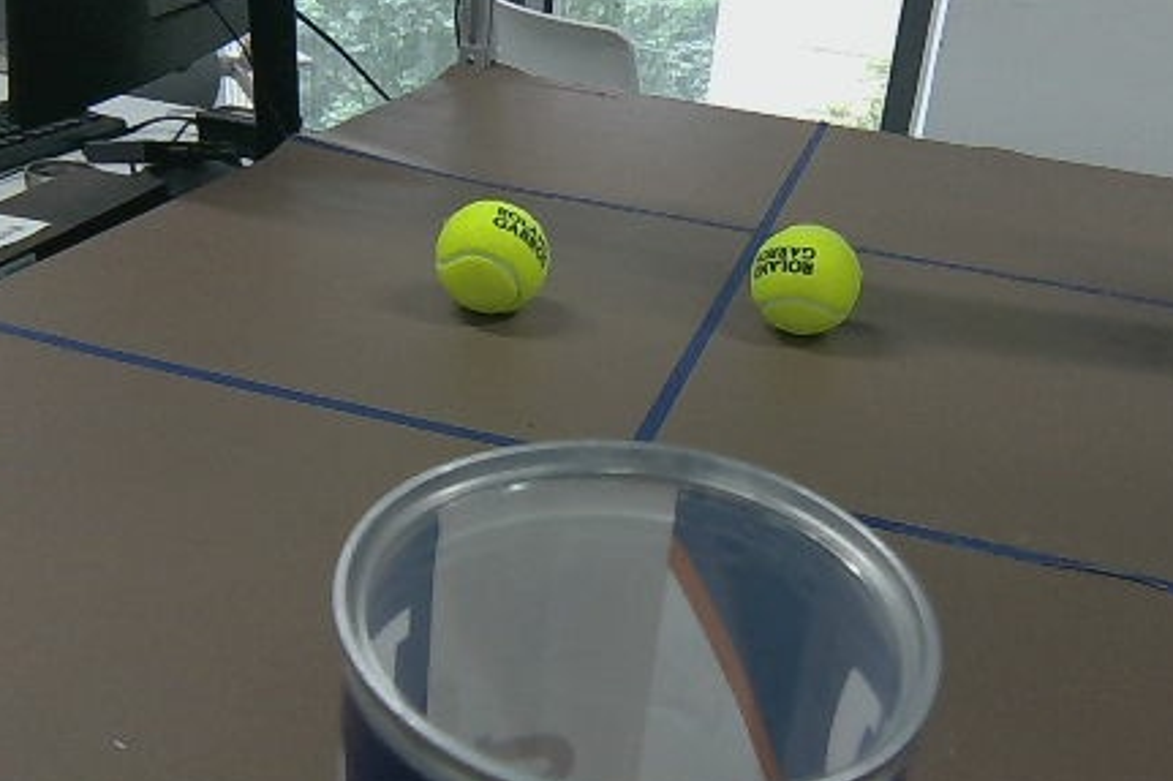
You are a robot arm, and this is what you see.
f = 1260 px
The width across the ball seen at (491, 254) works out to 6.6 cm.
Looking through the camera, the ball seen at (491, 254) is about 74.3 cm away.
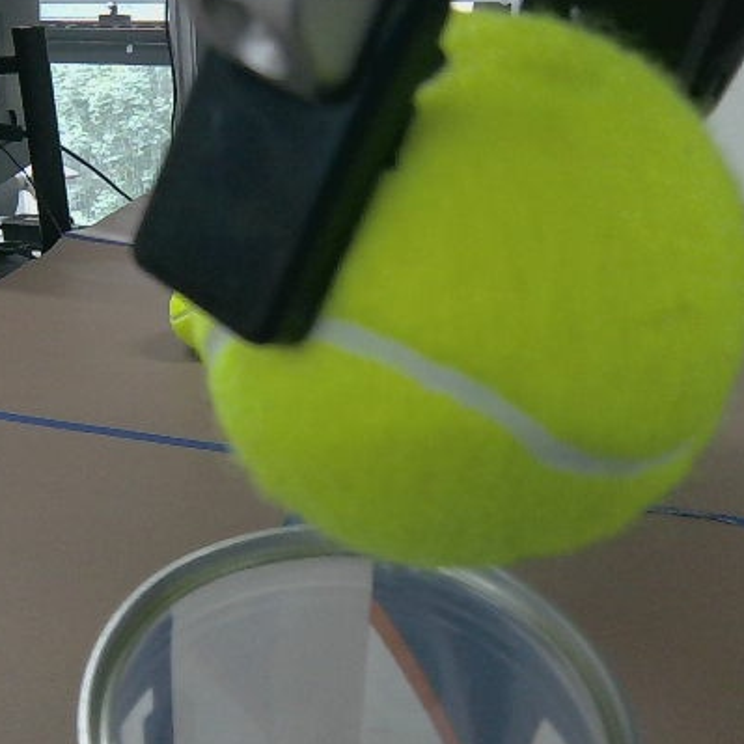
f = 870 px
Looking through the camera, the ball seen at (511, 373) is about 10.8 cm away.
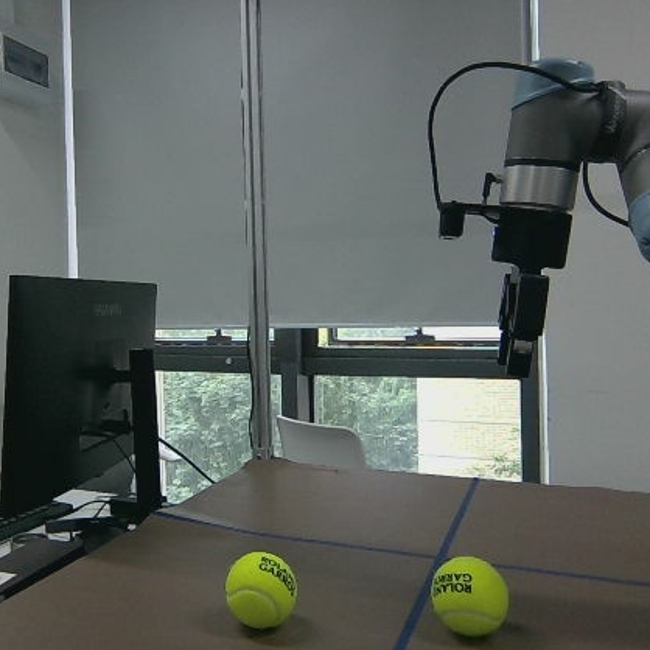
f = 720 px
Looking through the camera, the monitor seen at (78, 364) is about 106.2 cm away.
